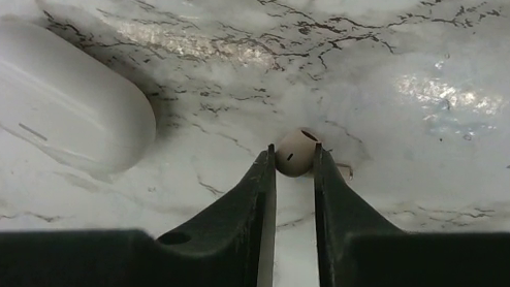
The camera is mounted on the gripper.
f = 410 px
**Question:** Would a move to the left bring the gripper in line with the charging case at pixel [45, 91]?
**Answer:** Yes.

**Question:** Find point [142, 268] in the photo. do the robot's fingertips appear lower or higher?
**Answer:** Higher.

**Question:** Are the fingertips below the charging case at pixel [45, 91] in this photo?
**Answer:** Yes.

